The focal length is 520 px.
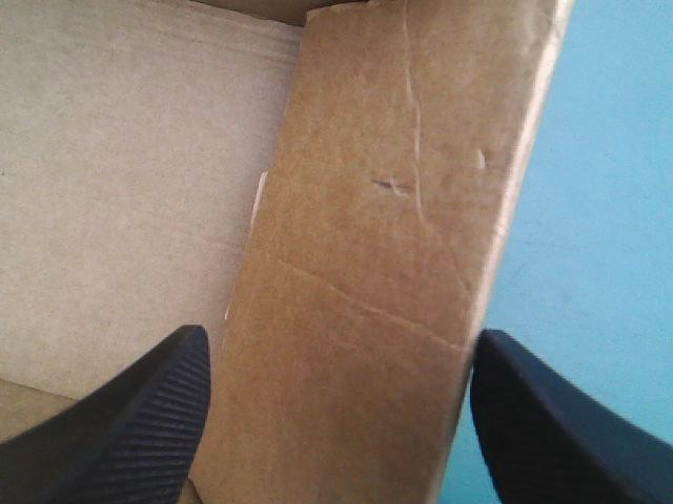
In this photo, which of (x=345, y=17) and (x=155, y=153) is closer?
(x=345, y=17)

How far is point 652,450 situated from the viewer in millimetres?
73

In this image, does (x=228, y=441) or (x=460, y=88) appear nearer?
(x=460, y=88)

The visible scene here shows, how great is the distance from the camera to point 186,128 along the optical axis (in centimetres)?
21.8

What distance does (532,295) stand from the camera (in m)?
0.218

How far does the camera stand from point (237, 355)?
0.191m

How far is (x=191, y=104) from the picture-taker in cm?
21.8

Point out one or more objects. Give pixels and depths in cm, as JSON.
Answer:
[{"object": "tray floor", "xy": [117, 179], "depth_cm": 22.1}, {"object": "wall panel", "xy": [389, 242], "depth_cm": 13.4}]

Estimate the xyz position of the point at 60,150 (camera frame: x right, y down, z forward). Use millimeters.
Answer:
(-116, -33, 221)

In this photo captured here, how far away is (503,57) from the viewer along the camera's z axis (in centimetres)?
11.5

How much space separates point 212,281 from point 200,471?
7.3 centimetres

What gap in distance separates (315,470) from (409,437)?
37 mm

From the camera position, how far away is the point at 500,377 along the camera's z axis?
104 millimetres

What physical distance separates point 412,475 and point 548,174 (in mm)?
144

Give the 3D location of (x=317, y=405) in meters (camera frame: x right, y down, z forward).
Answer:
(-0.005, 0.050, 0.146)

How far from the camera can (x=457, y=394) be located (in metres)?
0.112

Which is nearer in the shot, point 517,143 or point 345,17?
point 517,143

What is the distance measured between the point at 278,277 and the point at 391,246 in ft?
0.185
